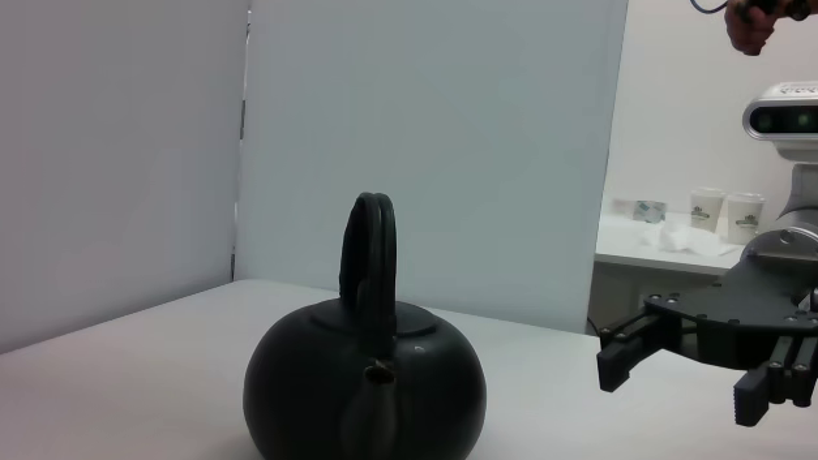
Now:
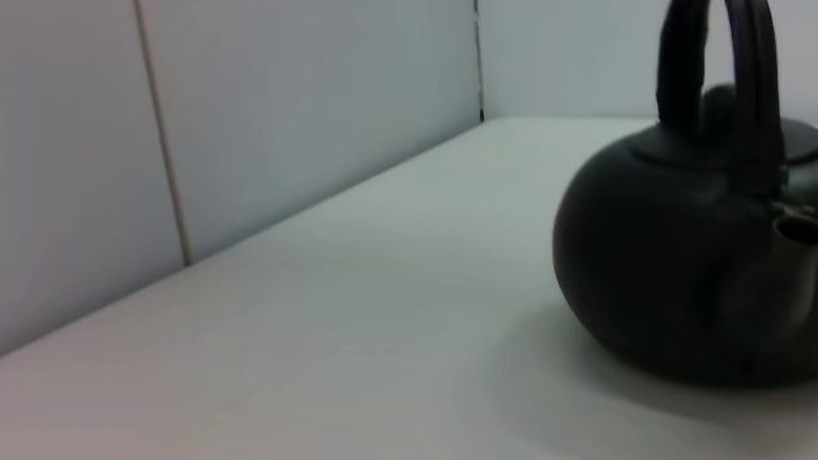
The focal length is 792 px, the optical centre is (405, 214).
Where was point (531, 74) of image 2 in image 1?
[279, 245]
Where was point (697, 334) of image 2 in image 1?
[329, 453]
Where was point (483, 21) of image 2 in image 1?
[243, 195]
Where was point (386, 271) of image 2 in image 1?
[109, 401]
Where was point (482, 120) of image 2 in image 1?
[231, 279]
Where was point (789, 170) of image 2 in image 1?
[399, 339]
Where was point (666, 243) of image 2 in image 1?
[315, 383]
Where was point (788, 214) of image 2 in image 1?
[376, 365]
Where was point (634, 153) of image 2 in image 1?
[310, 317]
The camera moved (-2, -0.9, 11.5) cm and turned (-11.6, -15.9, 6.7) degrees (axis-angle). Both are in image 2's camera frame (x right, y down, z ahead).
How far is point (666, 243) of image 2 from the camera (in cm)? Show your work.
Match in image 1: (315, 383)
Lens distortion: small
With the camera's turn undone = (315, 383) rotated by (11.6, 15.9, -6.7) degrees = (547, 217)
Shift in x = 547 - 666 = -119 px
Pixels from centre = 547 - 405 = 142 px
Depth = (focal length * move right - pixels from centre * move ahead) / shift = (792 * (-2) - 142 * 11.5) / (-119) = (-1584 - 1633) / (-119) = -3217 / (-119) = 27.0 cm
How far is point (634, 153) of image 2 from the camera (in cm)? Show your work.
Match in image 1: (310, 317)
Lens distortion: small
With the camera's turn undone = (310, 317) rotated by (11.6, 15.9, -6.7) degrees = (535, 153)
Shift in x = 535 - 634 = -99 px
Pixels from centre = 535 - 405 = 130 px
Depth = (focal length * move right - pixels from centre * move ahead) / shift = (792 * (-2) - 130 * 11.5) / (-99) = (-1584 - 1495) / (-99) = -3079 / (-99) = 31.1 cm
